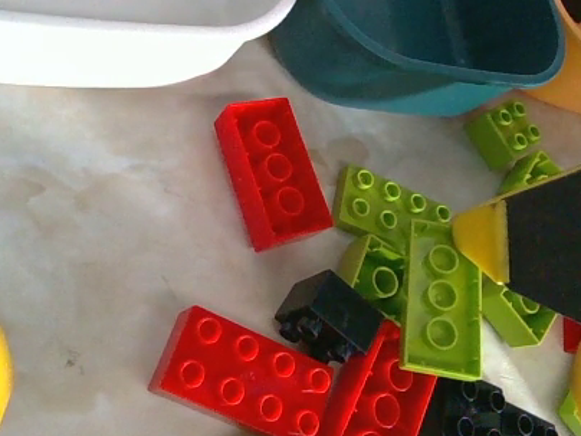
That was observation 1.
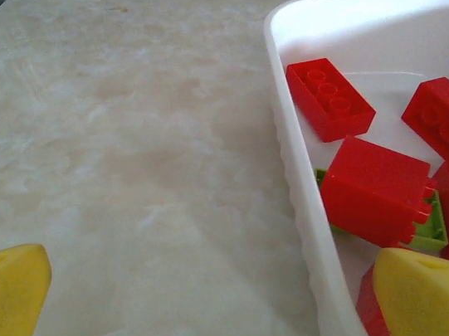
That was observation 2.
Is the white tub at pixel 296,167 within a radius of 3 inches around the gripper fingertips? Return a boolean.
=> True
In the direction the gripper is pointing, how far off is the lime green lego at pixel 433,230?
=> 2.3 inches
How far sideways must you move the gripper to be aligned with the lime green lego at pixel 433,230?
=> Right 4.4 inches
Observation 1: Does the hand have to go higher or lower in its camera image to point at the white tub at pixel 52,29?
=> Up
